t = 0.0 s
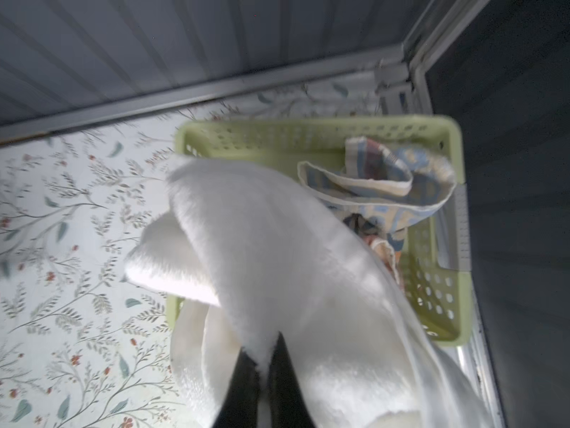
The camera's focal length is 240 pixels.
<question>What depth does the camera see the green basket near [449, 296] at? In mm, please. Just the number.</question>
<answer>259</answer>
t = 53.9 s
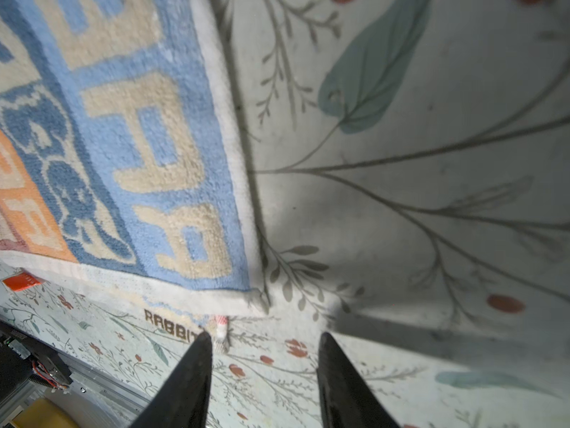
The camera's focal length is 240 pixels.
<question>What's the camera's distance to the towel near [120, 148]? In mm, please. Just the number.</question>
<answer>85</answer>
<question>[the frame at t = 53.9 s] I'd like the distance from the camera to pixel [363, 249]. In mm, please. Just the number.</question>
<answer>81</answer>
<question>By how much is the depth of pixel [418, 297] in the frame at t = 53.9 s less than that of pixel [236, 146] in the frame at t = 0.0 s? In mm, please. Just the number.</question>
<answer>222</answer>
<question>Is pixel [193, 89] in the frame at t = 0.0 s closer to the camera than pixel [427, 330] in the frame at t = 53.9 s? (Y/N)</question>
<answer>N</answer>
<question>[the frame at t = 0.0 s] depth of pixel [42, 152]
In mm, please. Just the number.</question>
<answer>328</answer>
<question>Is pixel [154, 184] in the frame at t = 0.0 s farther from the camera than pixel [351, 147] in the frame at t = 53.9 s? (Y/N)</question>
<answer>Y</answer>
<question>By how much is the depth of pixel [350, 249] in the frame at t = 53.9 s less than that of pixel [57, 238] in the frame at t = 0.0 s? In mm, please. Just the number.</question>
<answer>238</answer>
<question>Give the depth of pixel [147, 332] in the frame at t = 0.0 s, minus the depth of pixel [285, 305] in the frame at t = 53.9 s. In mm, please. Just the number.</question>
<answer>207</answer>
